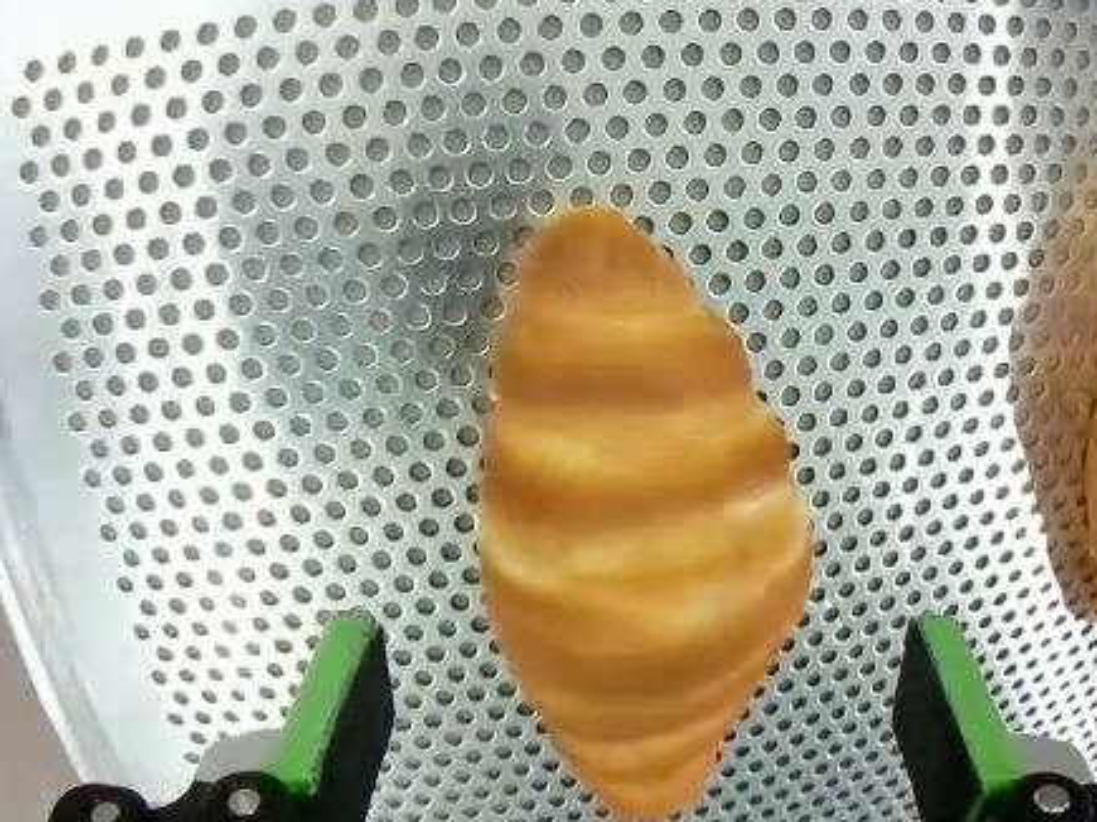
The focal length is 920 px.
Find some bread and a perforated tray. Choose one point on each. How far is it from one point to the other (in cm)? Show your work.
Bread: at (646, 528), depth: about 16.3 cm
Perforated tray: at (230, 144), depth: about 16.6 cm
Difference in the image plane: about 11.1 cm
Depth difference = 16.6 - 16.3 = 0.3 cm
Straight-line distance = sqrt(difference in the image plane^2 + depth difference^2) = sqrt(11.1^2 + 0.3^2) = 11.1 cm
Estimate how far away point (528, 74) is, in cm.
17.5
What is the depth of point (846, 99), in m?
0.187
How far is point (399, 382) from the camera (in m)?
0.189
